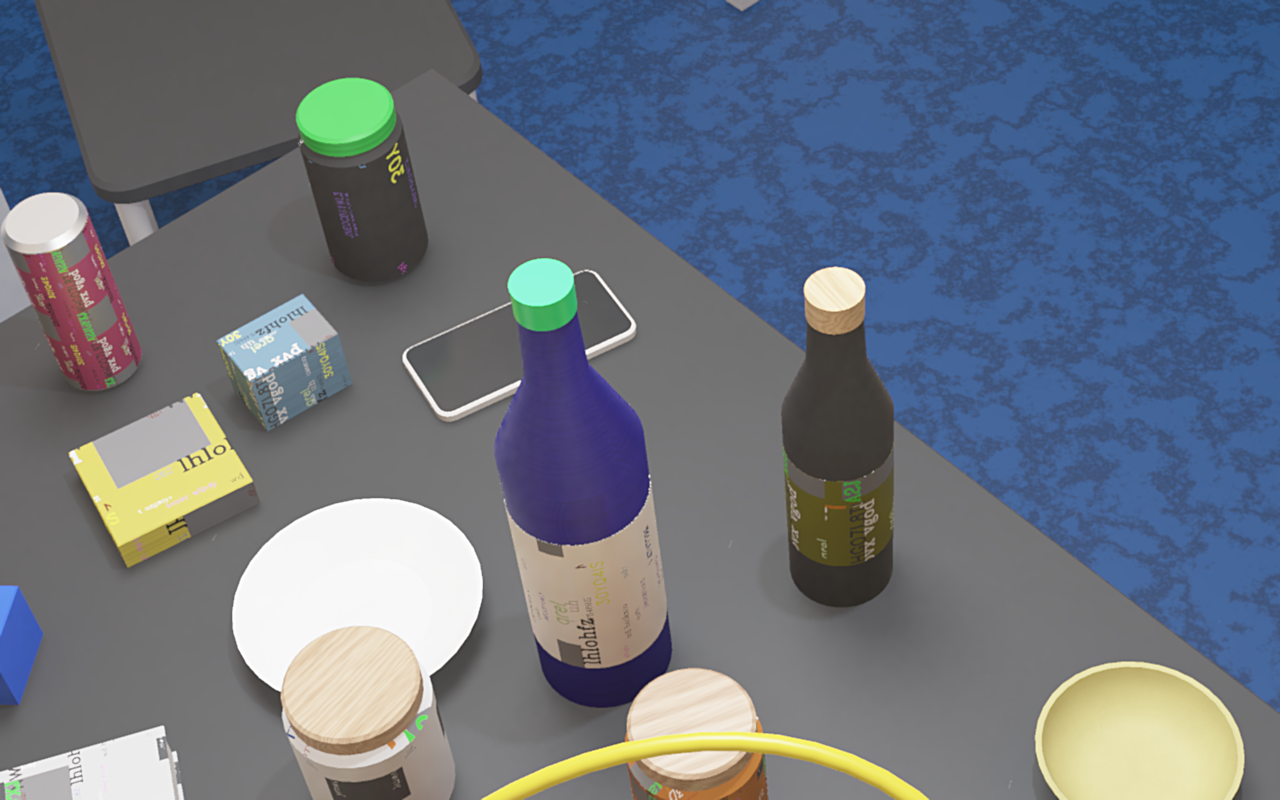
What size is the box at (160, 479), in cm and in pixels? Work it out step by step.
Physical span ≈ 8.8 cm
Endpoints: (97, 510), (230, 445)
Span in the image = √((230 − 97)² + (510 − 445)²) = 148 px
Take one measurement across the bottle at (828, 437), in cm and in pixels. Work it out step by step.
Physical span ≈ 5.8 cm
Endpoints: (782, 437), (893, 437)
Span in the image = 893 − 782 = 111 px
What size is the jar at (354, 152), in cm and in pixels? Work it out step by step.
Physical span ≈ 13.7 cm
Endpoints: (337, 80), (386, 279)
Span in the image = √((386 − 337)² + (279 − 80)²) = 205 px
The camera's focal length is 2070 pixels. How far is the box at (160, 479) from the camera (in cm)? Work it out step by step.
Distance = focal length × physical span / span in the image = 2070 × 8.8 / 148 = 123.1 cm
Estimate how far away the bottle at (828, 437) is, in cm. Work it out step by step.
Distance = focal length × physical span / span in the image = 2070 × 5.8 / 111 = 108.2 cm
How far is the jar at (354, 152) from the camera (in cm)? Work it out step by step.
Distance = focal length × physical span / span in the image = 2070 × 13.7 / 205 = 138.3 cm
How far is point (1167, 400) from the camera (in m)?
2.453
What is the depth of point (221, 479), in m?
1.258
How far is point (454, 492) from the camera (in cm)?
126.5
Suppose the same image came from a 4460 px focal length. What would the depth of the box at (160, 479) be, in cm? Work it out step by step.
Distance = focal length × physical span / span in the image = 4460 × 8.8 / 148 = 265.2 cm
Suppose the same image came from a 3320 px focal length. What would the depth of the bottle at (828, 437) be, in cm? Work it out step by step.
Distance = focal length × physical span / span in the image = 3320 × 5.8 / 111 = 173.5 cm
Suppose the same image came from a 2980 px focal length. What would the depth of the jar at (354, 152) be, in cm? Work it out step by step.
Distance = focal length × physical span / span in the image = 2980 × 13.7 / 205 = 199.2 cm
